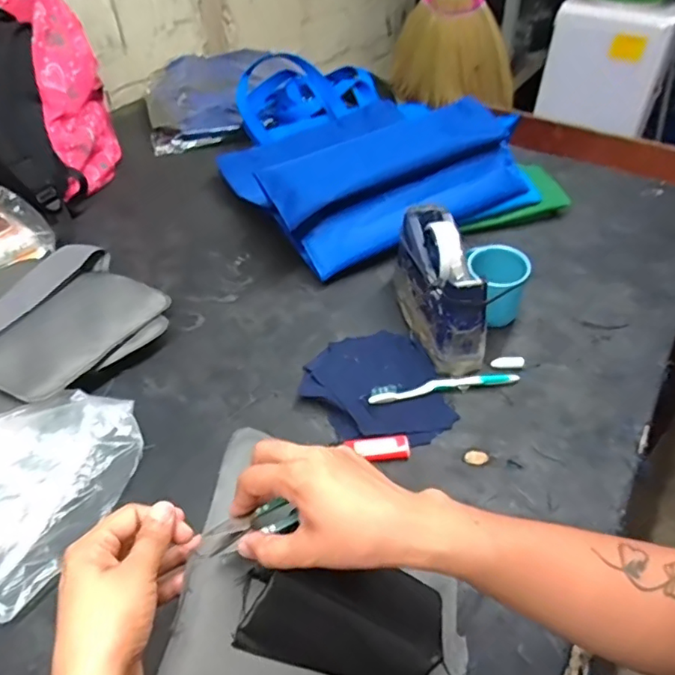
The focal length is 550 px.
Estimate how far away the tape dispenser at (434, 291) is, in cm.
68.7
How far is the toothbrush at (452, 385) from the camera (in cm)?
62.9
